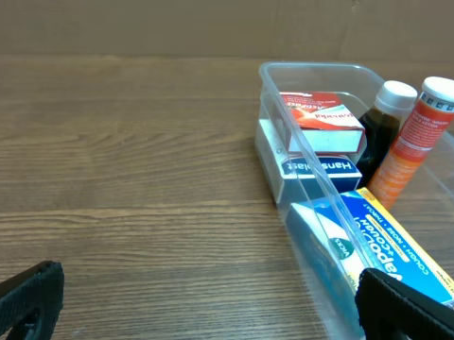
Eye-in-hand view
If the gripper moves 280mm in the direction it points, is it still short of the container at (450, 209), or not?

no

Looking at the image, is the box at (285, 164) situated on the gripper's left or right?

I'd say right.

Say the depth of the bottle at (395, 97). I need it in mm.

It's 268mm away.

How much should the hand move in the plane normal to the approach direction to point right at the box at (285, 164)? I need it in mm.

It's 71mm right and 50mm down in the gripper's frame.

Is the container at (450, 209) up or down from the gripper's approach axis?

Move down.

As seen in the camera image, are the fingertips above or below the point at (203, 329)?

In the camera image, the fingertips are above the point at (203, 329).

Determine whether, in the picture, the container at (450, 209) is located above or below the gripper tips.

In the picture, the container at (450, 209) is above the gripper tips.

